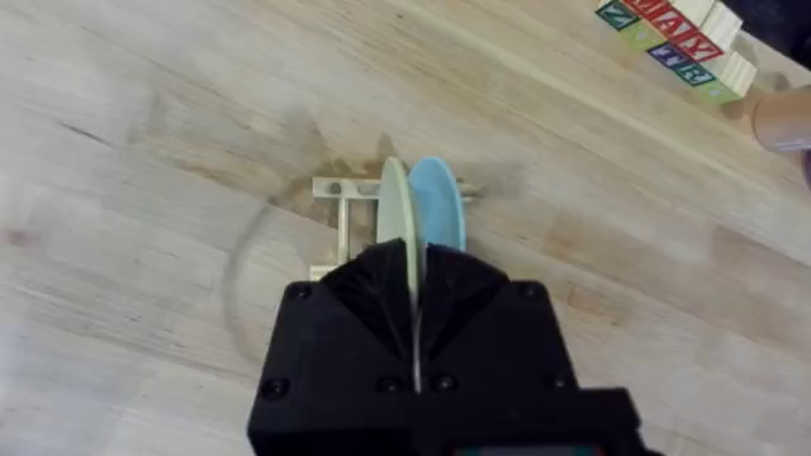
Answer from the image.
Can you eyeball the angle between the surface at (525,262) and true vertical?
90°.
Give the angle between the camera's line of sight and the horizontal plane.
78°.
